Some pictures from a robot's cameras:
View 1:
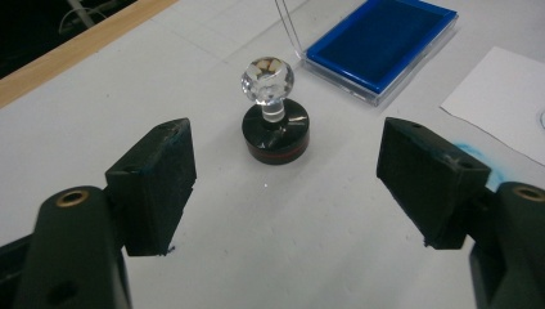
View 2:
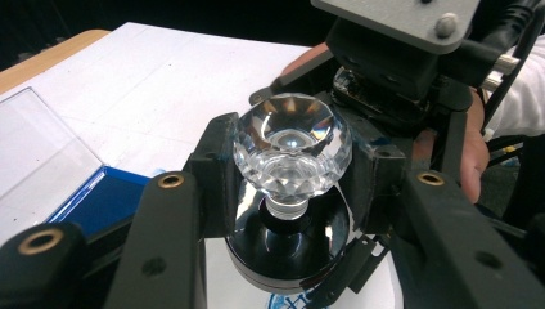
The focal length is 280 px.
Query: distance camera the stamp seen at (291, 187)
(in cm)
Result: 7.7 cm
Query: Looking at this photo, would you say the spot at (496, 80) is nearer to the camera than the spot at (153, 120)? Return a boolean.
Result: true
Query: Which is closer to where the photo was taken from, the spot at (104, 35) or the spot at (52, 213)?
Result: the spot at (52, 213)
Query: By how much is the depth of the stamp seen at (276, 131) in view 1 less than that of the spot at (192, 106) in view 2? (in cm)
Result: 14.6 cm
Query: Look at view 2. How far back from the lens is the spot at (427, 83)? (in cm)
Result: 10.7 cm
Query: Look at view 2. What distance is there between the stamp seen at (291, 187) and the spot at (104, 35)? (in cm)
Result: 62.3 cm
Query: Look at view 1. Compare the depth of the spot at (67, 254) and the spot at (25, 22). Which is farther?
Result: the spot at (25, 22)
